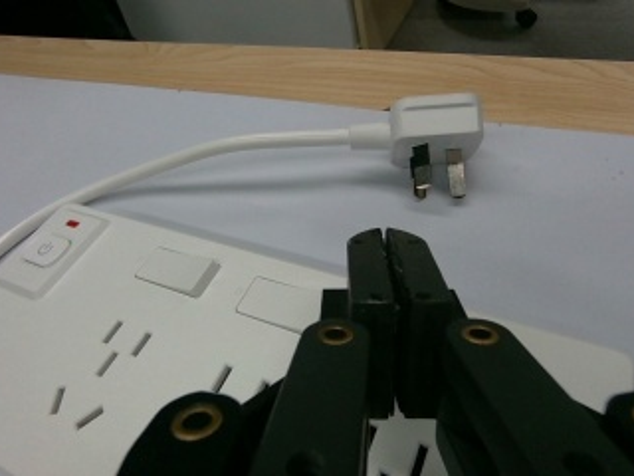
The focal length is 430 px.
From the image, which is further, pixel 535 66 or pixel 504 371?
pixel 535 66

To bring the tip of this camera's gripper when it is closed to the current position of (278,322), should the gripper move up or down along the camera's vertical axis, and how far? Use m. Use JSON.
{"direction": "down", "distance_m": 0.018}

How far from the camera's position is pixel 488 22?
152.8 cm

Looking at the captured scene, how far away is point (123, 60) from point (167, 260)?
31.7 cm

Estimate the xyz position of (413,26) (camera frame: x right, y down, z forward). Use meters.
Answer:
(0.369, -0.808, 1.621)

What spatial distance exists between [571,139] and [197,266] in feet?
0.550

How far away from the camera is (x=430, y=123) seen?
0.162 m

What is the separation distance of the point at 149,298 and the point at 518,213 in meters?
0.140

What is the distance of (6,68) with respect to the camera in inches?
17.27

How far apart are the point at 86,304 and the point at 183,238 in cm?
3.8

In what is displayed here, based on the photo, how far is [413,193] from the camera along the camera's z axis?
0.186 m

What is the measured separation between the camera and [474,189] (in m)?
0.179

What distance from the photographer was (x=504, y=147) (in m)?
0.191

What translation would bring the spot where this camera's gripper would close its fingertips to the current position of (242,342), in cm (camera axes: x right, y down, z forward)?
(-3.8, 2.4, 1.6)

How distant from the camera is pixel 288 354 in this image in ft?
0.399

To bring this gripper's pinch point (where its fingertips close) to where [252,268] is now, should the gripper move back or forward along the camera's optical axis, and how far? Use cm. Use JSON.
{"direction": "forward", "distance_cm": 3.3}

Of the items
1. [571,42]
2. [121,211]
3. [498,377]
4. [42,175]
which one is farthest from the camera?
[571,42]

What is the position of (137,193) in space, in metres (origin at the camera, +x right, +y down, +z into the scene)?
(-0.092, -0.023, 0.227)

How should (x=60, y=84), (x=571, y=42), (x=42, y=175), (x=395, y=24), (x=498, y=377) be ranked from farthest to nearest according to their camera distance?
(x=395, y=24) → (x=571, y=42) → (x=60, y=84) → (x=42, y=175) → (x=498, y=377)

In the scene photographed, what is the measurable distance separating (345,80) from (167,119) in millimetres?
121

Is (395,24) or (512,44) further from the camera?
(395,24)

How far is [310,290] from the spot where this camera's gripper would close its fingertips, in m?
0.030

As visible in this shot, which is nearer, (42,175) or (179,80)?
(42,175)

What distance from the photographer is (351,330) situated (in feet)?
0.235

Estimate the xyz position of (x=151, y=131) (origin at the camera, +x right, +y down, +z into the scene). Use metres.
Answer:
(-0.098, -0.063, 0.264)

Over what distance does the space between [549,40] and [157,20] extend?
1374mm

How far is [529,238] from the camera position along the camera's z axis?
0.157 m
